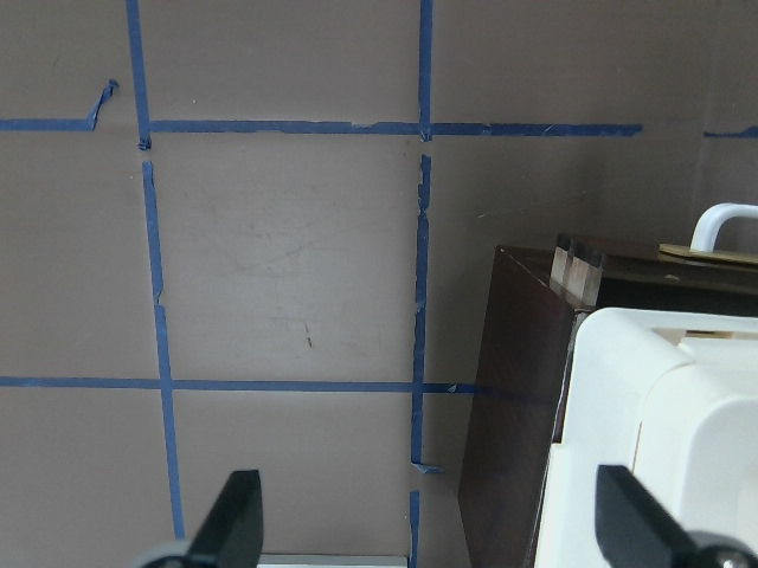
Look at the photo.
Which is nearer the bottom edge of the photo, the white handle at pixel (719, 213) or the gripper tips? The gripper tips are nearer the bottom of the photo than the white handle at pixel (719, 213).
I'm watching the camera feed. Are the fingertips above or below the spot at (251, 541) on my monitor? The fingertips appear above the spot at (251, 541) in the photo.
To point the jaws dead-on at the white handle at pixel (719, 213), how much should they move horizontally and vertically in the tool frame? That's 8.1 inches to the right and 3.2 inches up.
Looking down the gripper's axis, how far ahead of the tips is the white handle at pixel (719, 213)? Roughly 8.3 inches ahead of the tips.
